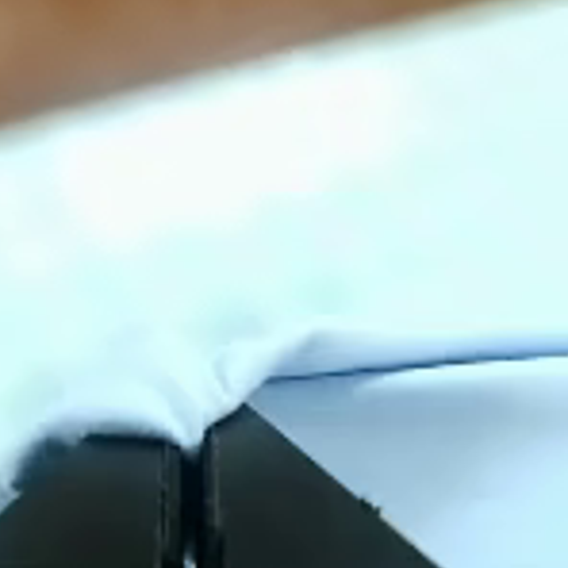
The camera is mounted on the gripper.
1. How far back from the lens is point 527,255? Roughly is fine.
753 millimeters
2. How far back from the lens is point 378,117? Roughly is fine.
821 millimeters
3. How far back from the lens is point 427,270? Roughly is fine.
732 millimeters
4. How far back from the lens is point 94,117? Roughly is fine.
753 millimeters
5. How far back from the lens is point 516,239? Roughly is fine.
762 millimeters
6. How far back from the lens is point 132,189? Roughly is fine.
721 millimeters
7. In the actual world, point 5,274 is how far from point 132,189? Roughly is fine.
127 millimeters
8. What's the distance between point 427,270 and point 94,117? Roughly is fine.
298 millimeters
